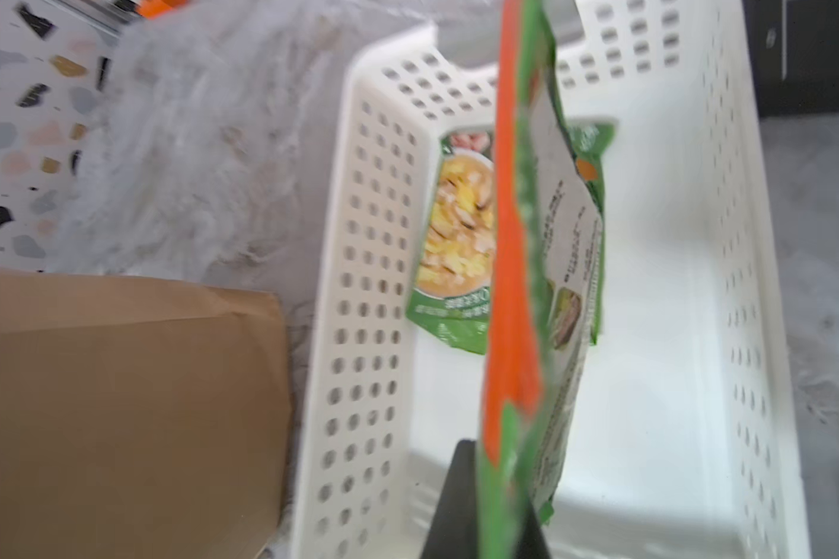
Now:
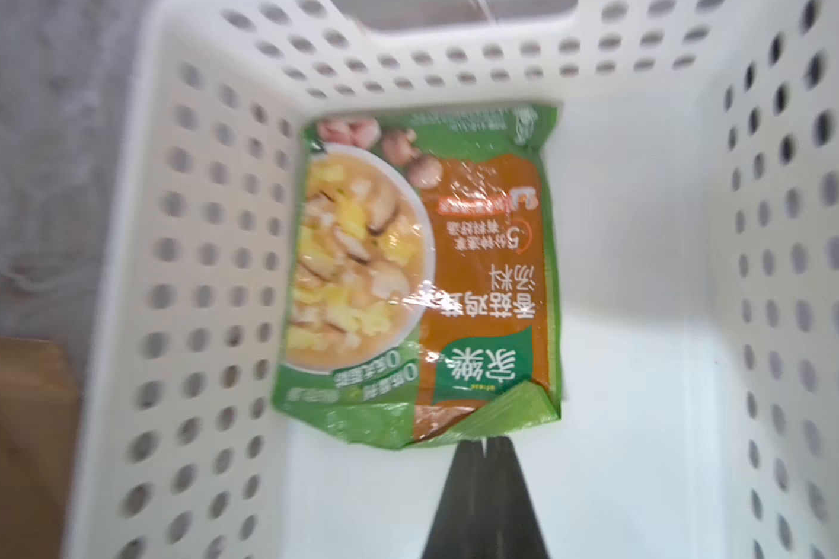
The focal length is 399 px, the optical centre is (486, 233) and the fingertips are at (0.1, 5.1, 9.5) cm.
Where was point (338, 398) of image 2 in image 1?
[447, 314]
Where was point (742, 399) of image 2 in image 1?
[724, 283]
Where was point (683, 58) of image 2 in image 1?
[670, 57]
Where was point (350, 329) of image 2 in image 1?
[458, 271]
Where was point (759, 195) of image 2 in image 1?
[717, 138]
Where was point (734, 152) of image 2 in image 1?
[708, 113]
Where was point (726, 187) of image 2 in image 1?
[707, 138]
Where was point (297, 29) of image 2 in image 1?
[421, 74]
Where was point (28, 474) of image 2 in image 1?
[264, 363]
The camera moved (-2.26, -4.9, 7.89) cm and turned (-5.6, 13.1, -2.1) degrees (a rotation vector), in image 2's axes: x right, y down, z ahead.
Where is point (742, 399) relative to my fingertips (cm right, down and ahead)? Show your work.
Match in image 1: (724, 283)
Lens distortion: small
With the camera's turn undone = (724, 283) rotated by (5.6, -13.1, 2.1) degrees = (611, 247)
Disparity in y = 247 - 399 = -152 px
Pixels from centre = 247 - 233 = 14 px
Depth = (focal length * move down - pixels from centre * move ahead) / disparity = (399 * (-4.9) - 14 * 7.89) / (-152) = (-1955.1 - 110.46) / (-152) = -2065.56 / (-152) = 13.6 cm
Right of the camera: about 8.8 cm
Down from the camera: about 5.3 cm
From the fingertips = (right, down, depth) - fingertips = (8.8, 5.3, 13.6) - (0.1, 5.1, 9.5) = (8.7, 0.2, 4.1) cm
Is that point where the fingertips would close? no
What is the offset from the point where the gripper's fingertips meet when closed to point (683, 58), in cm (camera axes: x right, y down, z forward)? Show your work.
Match in image 1: (670, 57)
Lens distortion: small
With the camera's turn undone = (670, 57) rotated by (5.6, -13.1, 2.1) degrees = (581, 29)
Disparity in x = 581 - 683 = -102 px
Pixels from centre = 581 - 486 = 95 px
Depth = (focal length * move right - pixels from centre * move ahead) / disparity = (399 * (-2.26) - 95 * 7.89) / (-102) = (-901.74 - 749.55) / (-102) = -1651.29 / (-102) = 16.2 cm
Right of the camera: about 8.1 cm
Down from the camera: about -6.6 cm
From the fingertips = (right, down, depth) - fingertips = (8.1, -6.6, 16.2) - (0.1, 5.1, 9.5) = (8.0, -11.7, 6.7) cm
Is that point where the fingertips would close? no
